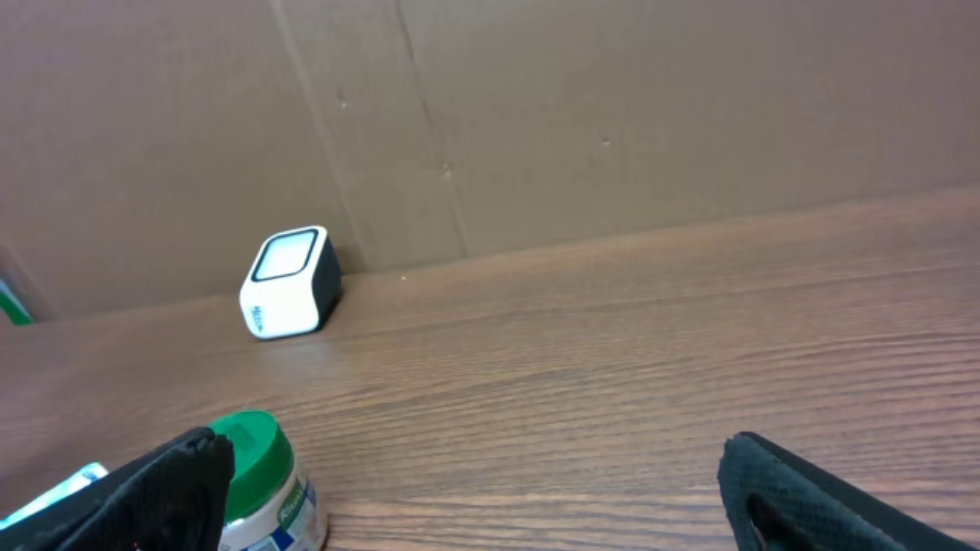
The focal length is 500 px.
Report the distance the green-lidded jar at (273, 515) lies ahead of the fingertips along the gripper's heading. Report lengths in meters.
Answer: About 0.114 m along the axis.
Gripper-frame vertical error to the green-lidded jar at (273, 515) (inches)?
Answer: You'd move 6.2 in down.
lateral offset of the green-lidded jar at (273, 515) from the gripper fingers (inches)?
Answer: From here, 4.5 in to the left.
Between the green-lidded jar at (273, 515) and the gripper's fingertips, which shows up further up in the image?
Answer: In the image, the gripper's fingertips appear further up.
